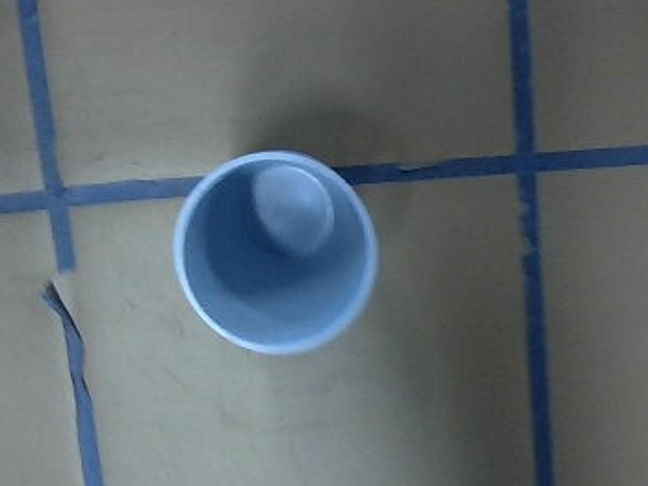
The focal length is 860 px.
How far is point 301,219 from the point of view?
42.8cm

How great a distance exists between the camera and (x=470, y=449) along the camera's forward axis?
450 mm

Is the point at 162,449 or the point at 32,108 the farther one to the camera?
the point at 162,449

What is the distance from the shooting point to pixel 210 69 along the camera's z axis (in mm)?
416

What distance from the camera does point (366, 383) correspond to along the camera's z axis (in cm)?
44.4

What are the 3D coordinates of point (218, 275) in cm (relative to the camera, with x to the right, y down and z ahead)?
(-4.7, 1.4, 38.1)

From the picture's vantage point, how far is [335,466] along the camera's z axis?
45.1cm

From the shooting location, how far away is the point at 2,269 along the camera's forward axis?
1.421ft

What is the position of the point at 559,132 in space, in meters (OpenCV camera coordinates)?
(0.116, -0.054, 0.422)

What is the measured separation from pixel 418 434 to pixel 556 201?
0.457 feet

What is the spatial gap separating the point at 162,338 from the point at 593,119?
24.2cm

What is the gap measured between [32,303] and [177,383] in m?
0.084

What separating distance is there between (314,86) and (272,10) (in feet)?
0.137

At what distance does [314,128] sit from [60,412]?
0.645 ft

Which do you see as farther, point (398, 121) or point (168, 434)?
point (168, 434)

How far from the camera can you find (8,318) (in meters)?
0.437

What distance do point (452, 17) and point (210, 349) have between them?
205 millimetres

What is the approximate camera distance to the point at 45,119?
0.420 meters

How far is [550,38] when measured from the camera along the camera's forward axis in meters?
0.414

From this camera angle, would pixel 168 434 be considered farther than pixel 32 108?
Yes

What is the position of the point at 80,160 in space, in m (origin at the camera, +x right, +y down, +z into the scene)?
(-0.120, -0.041, 0.424)
